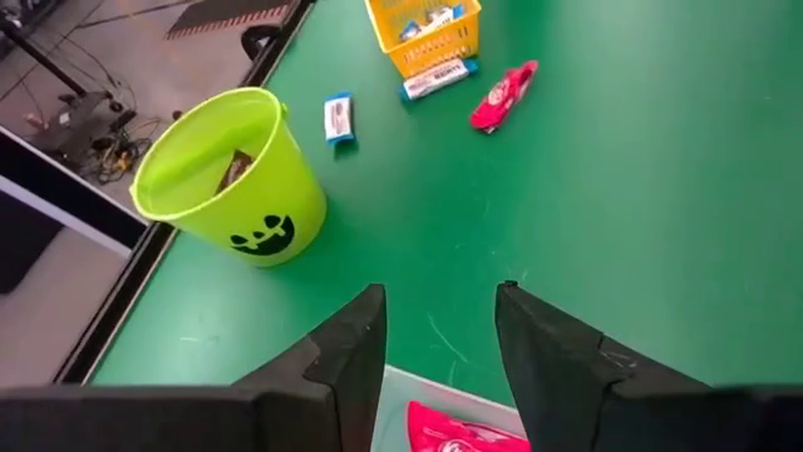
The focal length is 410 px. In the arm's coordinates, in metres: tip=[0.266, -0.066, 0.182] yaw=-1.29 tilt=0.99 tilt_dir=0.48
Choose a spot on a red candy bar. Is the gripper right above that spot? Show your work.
Red candy bar: at (506, 94)
Spot straight below the gripper: (505, 421)
Error right in the image ≈ 0.042 m
Error up in the image ≈ 0.292 m
Image right, in the arm's axes = (cos(yaw), sin(yaw)) = (cos(-1.29), sin(-1.29)) = (0.277, -0.961)
Image up, in the arm's axes = (-sin(yaw), cos(yaw)) = (0.961, 0.277)
Move = error right × image right + error up × image up = 0.042 × (0.277, -0.961) + 0.292 × (0.961, 0.277) = (0.292, 0.041) m
Goal = tip + move = (0.266, -0.066) + (0.292, 0.041) = (0.558, -0.025) m
Length of the move = √(0.292² + 0.041²) = 0.295 m
Lined up (within 0.02 m)? 0.295 ≥ 0.02, so no
